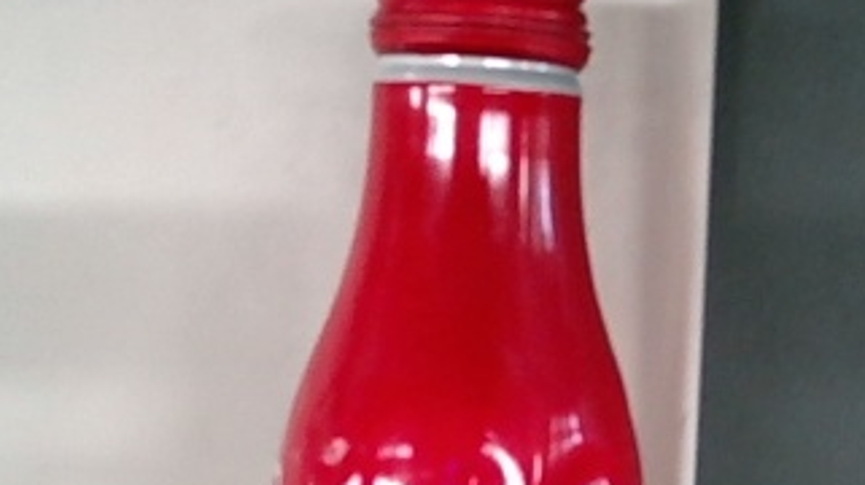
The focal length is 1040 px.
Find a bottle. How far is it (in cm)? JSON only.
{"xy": [459, 483], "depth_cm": 11.0}
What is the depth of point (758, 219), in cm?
19.2
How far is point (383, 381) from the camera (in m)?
0.114
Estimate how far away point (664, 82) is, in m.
0.188
